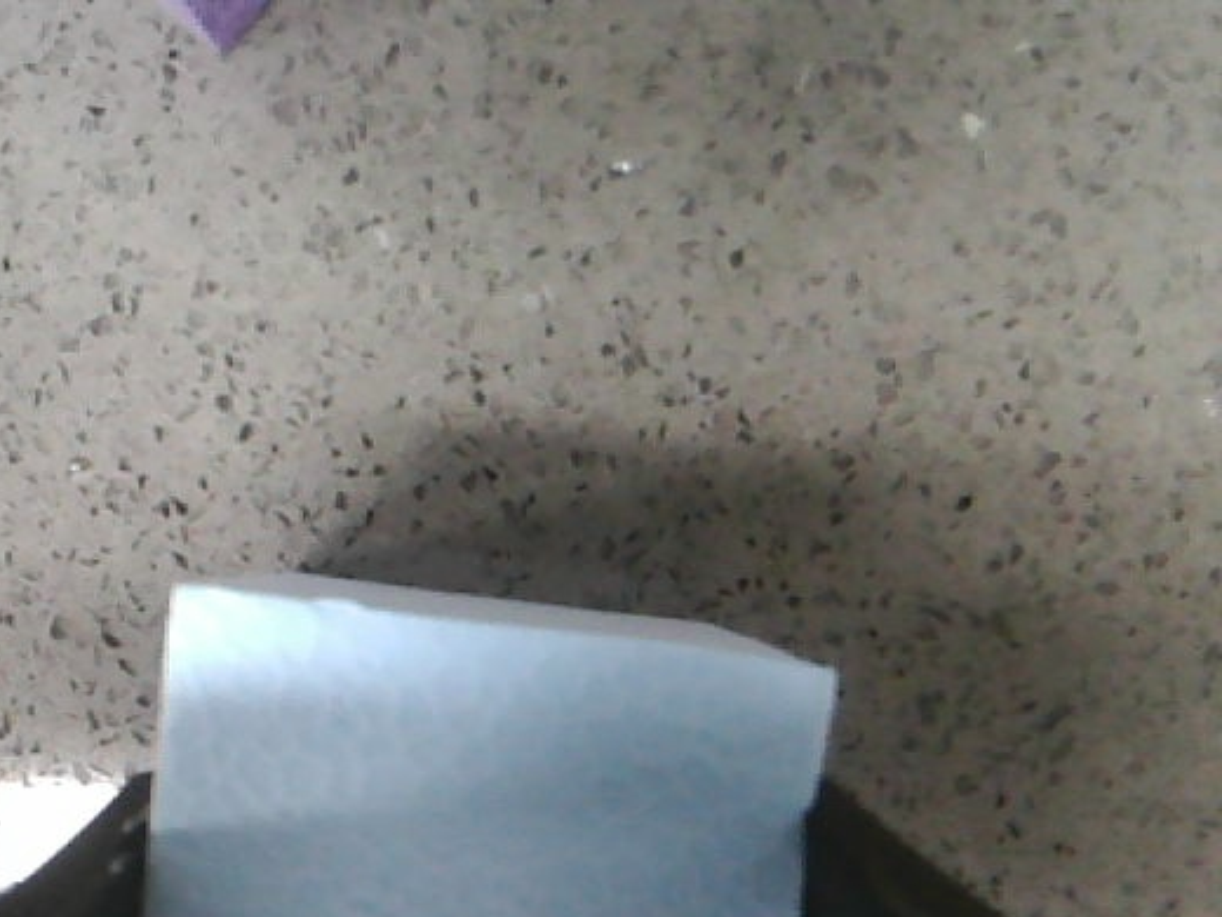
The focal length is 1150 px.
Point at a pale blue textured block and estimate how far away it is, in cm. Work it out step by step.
Location: (473, 880)
Edges: (151, 846), (797, 905)
Size in pixels = sqrt((797 - 151)^2 + (905 - 846)^2) = 649 px
Actual size ≈ 5.5 cm
Depth = focal length * actual size / size in pixels = 1150 * 5.5 / 649 = 9.7 cm
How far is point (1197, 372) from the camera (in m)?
0.158
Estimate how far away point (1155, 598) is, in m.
0.159
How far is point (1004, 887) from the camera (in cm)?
16.1
